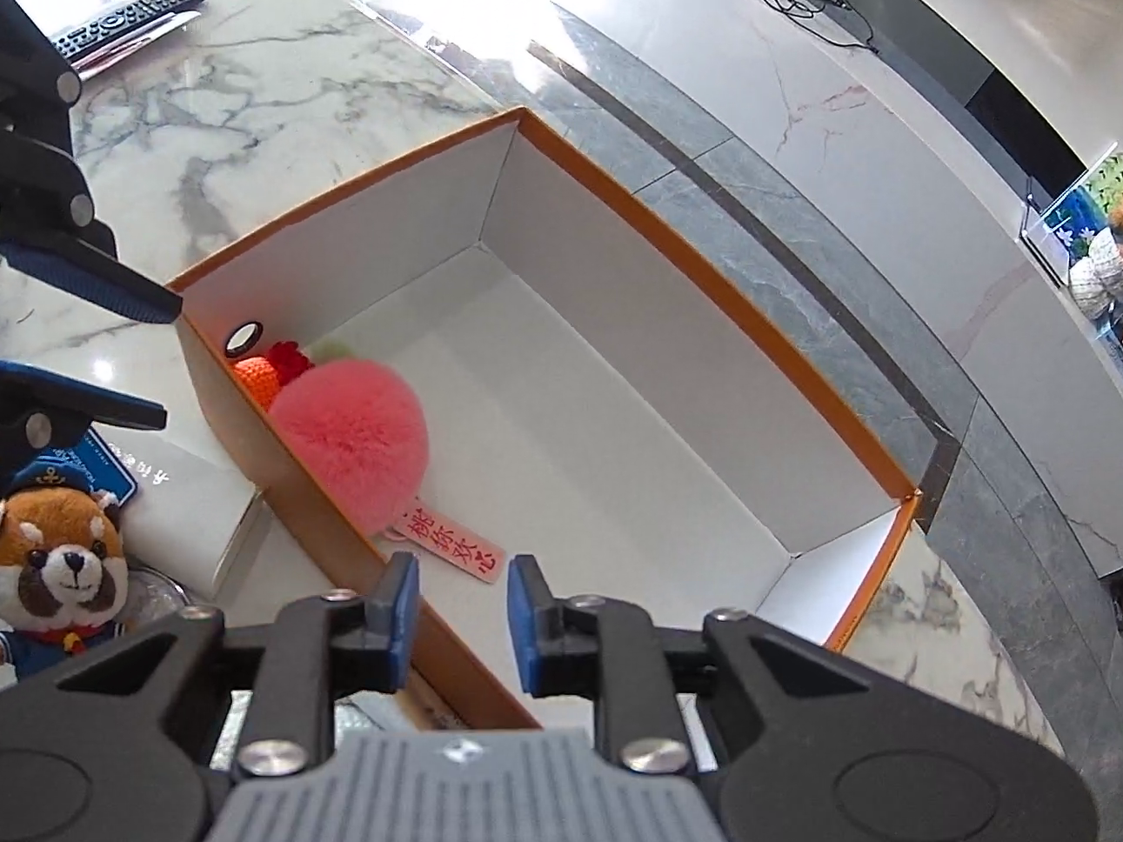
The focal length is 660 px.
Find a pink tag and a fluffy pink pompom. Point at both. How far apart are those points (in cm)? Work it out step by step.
Pink tag: at (431, 530), depth ~ 34.0 cm
Fluffy pink pompom: at (348, 416), depth ~ 31.1 cm
Difference across the image ~ 7.1 cm
Depth difference = 34.0 - 31.1 = 2.9 cm
Total distance = sqrt(difference across the image**2 + depth difference**2) = sqrt(7.1**2 + 2.9**2) = 7.7 cm
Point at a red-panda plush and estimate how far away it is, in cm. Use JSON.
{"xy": [53, 573], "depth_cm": 21.9}
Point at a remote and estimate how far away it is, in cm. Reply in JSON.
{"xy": [126, 19], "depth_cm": 47.8}
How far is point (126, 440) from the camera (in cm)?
30.1
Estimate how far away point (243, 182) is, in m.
0.427
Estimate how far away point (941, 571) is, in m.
0.396
